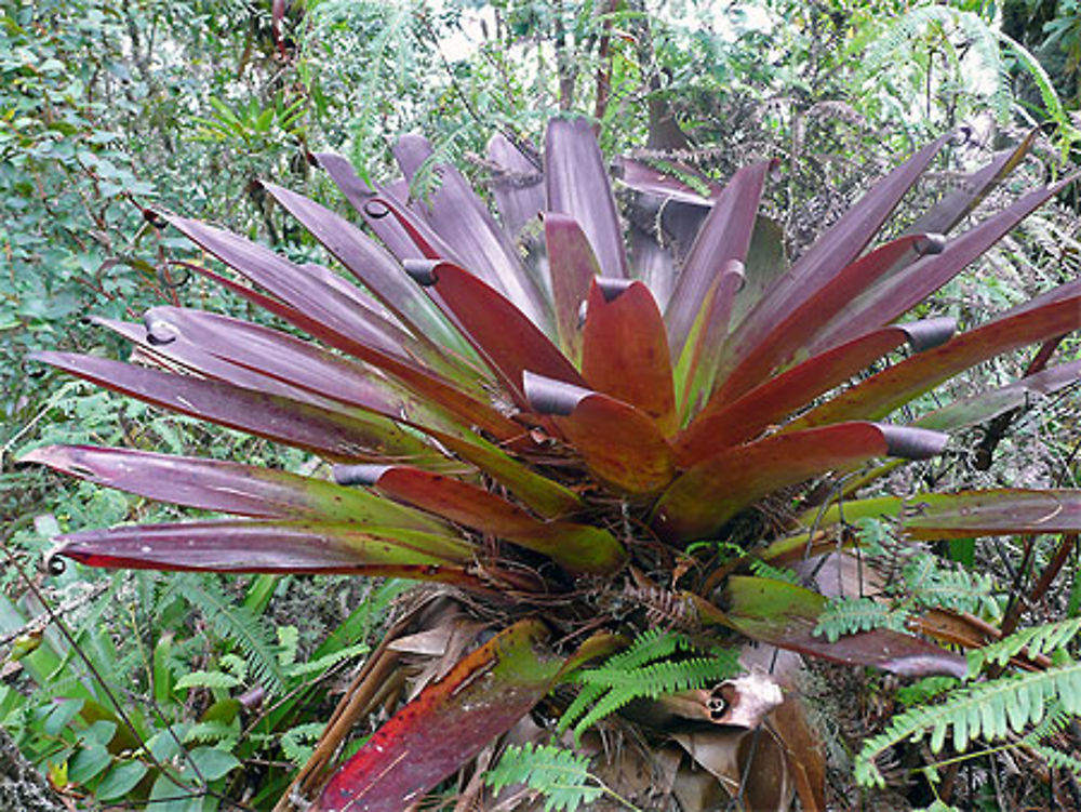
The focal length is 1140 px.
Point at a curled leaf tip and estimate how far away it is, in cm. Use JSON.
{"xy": [551, 394], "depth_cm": 102.6}
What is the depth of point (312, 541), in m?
1.26
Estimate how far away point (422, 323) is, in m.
1.61
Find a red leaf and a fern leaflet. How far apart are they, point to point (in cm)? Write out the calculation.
Red leaf: pixel (776, 470), depth: about 117.6 cm
Fern leaflet: pixel (643, 677), depth: about 112.8 cm
Gap across the image: about 24.7 cm
Depth gap = 117.6 - 112.8 = 4.8 cm
Straight-line distance = sqrt(gap across the image^2 + depth gap^2) = sqrt(24.7^2 + 4.8^2) = 25.2 cm
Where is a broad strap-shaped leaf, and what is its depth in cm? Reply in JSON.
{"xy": [228, 488], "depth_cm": 135.1}
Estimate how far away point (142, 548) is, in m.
1.19
